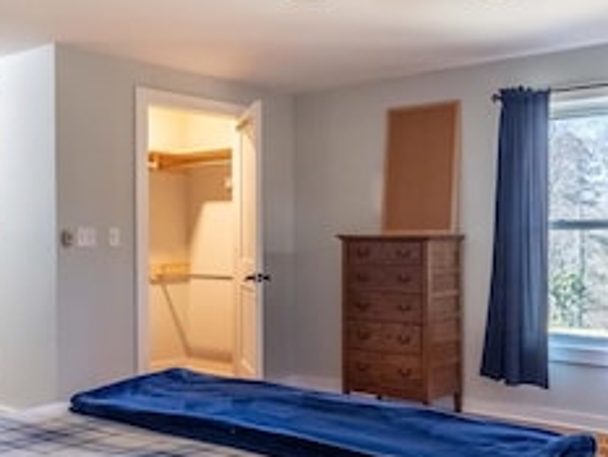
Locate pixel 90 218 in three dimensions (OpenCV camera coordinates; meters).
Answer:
(-1.31, -0.06, 4.92)

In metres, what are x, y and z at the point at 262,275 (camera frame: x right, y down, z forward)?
(-0.27, 0.35, 5.48)

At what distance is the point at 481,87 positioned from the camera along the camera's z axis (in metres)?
4.93

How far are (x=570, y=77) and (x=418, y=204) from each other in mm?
1348

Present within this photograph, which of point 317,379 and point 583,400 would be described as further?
point 317,379

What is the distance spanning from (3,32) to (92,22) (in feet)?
2.05

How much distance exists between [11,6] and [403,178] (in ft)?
8.65

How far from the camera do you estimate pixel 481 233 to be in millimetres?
4894

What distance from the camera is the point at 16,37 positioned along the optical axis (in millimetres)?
4680

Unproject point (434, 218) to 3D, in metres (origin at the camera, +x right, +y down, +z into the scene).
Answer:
(0.93, -0.07, 5.09)

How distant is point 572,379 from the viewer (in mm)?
4456

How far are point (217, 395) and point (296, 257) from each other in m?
3.85

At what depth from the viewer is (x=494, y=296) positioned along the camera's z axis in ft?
15.4

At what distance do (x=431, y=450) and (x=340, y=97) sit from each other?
14.6 feet

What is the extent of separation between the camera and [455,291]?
4.92 m

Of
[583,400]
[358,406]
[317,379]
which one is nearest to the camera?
[358,406]

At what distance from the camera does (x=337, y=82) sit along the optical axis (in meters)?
5.66

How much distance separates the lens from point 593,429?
434 centimetres

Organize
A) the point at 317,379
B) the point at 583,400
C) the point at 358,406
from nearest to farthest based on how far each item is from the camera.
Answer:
the point at 358,406 → the point at 583,400 → the point at 317,379

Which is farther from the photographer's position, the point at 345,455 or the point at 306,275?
the point at 306,275

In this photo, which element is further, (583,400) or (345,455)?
(583,400)

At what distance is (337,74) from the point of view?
5.40 metres

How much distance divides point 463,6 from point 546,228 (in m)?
1.56
